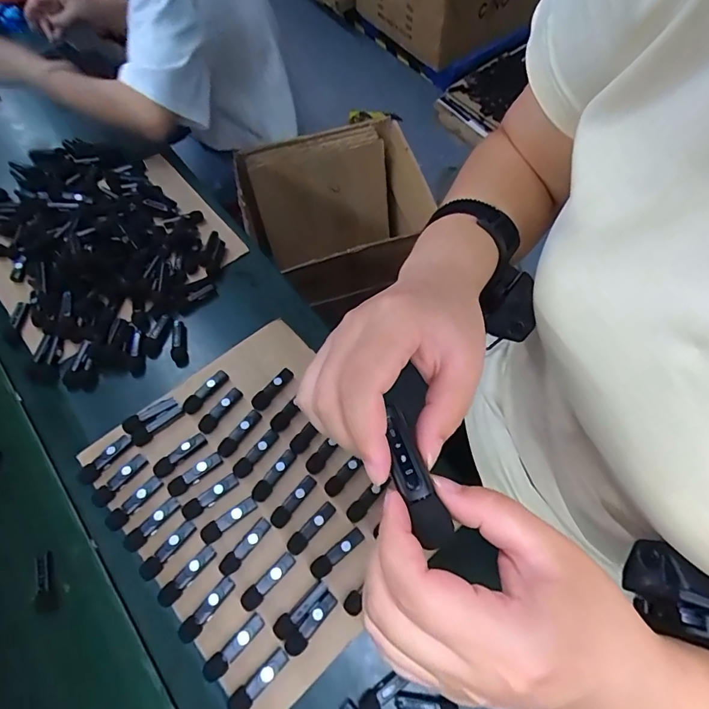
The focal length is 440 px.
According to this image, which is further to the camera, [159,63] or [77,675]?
[159,63]

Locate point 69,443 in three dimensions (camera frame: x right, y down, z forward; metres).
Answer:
(-0.383, 0.119, 0.596)

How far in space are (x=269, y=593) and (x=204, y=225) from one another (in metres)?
0.573

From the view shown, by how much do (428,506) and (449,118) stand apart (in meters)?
1.817

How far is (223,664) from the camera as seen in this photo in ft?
1.384

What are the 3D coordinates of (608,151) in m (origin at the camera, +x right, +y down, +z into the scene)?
(0.123, -0.098, 0.214)

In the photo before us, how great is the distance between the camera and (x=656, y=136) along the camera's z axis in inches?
7.66

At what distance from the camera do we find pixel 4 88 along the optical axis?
812 millimetres

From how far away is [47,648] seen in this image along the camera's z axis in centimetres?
47.0

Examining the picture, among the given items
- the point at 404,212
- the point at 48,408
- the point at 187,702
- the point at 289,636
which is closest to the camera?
the point at 289,636

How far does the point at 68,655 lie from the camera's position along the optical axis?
469 millimetres

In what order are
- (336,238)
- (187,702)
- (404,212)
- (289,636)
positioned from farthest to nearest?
1. (336,238)
2. (404,212)
3. (187,702)
4. (289,636)

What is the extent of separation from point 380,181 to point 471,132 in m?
0.911

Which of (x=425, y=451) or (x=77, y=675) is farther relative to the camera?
(x=77, y=675)

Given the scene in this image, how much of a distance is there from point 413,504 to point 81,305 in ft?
2.111

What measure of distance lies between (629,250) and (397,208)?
34.56 inches

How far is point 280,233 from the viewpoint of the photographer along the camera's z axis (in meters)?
1.044

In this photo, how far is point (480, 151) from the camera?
0.366 m

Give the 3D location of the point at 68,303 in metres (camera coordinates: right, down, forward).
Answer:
(-0.409, -0.074, 0.634)

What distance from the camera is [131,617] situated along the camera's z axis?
0.504m

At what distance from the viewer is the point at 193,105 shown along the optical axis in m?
0.816

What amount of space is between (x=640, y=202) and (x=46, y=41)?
4.170ft
